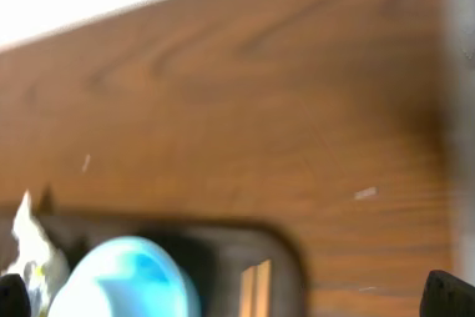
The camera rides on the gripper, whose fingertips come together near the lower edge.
tool tip to the brown tray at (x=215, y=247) along axis - 8 inches
